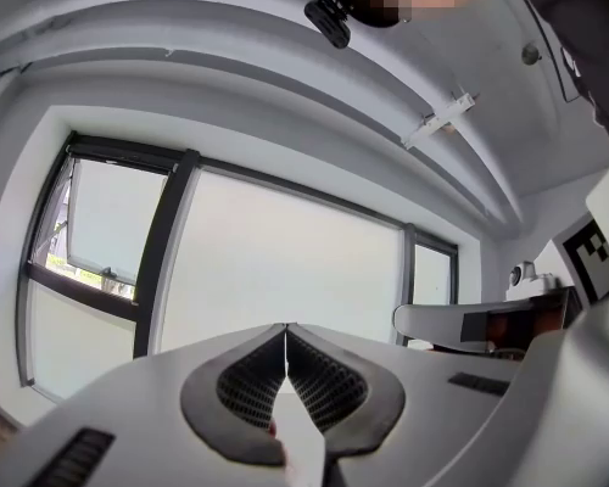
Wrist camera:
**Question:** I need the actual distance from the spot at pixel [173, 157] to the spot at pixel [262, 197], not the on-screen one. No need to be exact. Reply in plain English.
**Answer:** A straight line from the spot at pixel [173, 157] to the spot at pixel [262, 197] would be 556mm long.

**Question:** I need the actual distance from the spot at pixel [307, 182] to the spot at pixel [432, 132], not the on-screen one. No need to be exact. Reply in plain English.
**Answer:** A straight line from the spot at pixel [307, 182] to the spot at pixel [432, 132] would be 717mm long.

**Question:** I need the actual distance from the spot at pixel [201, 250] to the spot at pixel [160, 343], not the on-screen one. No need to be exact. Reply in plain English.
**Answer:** A straight line from the spot at pixel [201, 250] to the spot at pixel [160, 343] would be 543mm long.

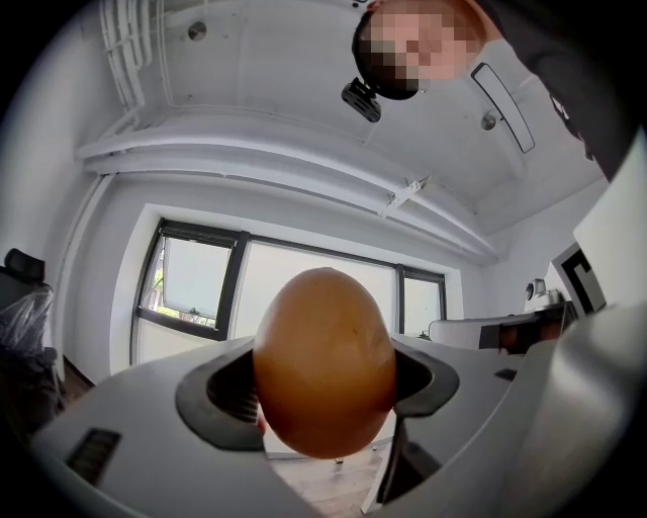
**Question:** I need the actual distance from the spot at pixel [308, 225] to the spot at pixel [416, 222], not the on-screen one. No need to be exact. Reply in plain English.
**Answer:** A straight line from the spot at pixel [308, 225] to the spot at pixel [416, 222] would be 897mm long.

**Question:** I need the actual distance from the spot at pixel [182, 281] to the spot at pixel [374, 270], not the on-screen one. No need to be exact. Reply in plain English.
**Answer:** A straight line from the spot at pixel [182, 281] to the spot at pixel [374, 270] would be 1958mm long.

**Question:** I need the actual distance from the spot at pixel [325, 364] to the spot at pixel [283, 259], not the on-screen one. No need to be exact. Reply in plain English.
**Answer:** A straight line from the spot at pixel [325, 364] to the spot at pixel [283, 259] would be 1359mm long.

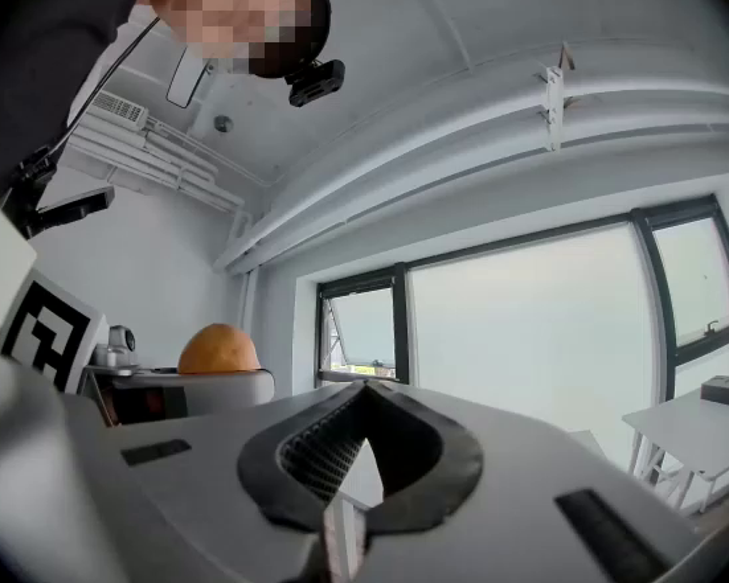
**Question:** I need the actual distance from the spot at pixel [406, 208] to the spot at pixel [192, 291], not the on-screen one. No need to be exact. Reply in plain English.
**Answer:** A straight line from the spot at pixel [406, 208] to the spot at pixel [192, 291] would be 2353mm long.

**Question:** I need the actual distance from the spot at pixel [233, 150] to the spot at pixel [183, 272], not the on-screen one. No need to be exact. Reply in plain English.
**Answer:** A straight line from the spot at pixel [233, 150] to the spot at pixel [183, 272] would be 1513mm long.

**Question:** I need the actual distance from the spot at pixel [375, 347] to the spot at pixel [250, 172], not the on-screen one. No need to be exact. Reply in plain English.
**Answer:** A straight line from the spot at pixel [375, 347] to the spot at pixel [250, 172] would be 2561mm long.

